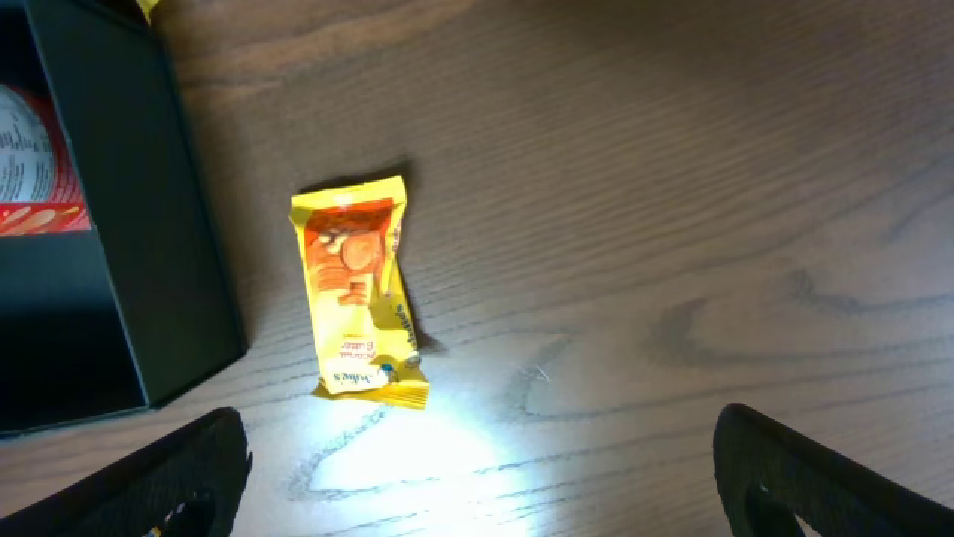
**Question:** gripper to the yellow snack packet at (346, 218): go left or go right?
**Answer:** Left.

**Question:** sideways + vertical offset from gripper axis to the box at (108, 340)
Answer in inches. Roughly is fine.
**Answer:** Left by 8 in; down by 3 in.

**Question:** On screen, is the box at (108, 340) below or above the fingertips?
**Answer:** Above.

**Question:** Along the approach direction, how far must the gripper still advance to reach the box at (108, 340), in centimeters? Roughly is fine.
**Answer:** 16 cm.

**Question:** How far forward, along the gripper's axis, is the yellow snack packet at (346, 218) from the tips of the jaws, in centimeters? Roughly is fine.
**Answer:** 16 cm.

